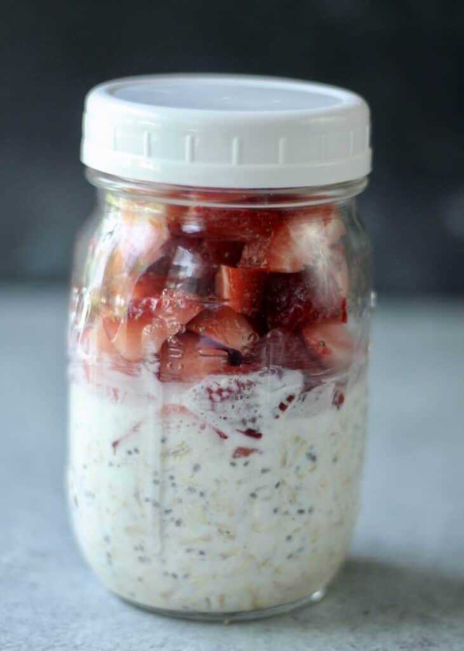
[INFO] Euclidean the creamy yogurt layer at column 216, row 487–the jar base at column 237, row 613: 1.6in
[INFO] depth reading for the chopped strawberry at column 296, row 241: 15.3in
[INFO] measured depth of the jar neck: 14.9in
